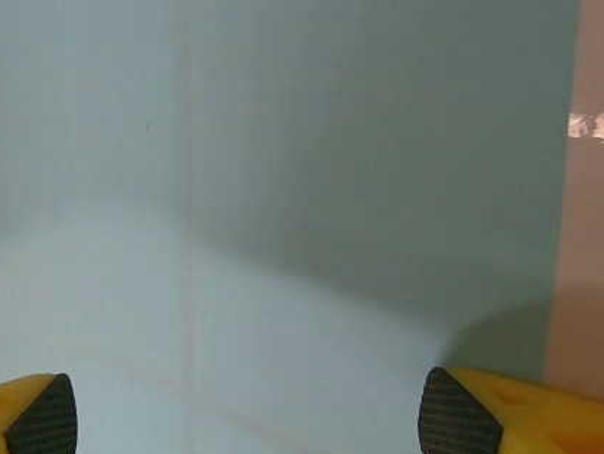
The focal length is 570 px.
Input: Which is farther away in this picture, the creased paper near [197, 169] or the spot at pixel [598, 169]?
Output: the creased paper near [197, 169]
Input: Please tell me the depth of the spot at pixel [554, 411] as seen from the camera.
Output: 0.078 m
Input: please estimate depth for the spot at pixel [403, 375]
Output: 0.101 m
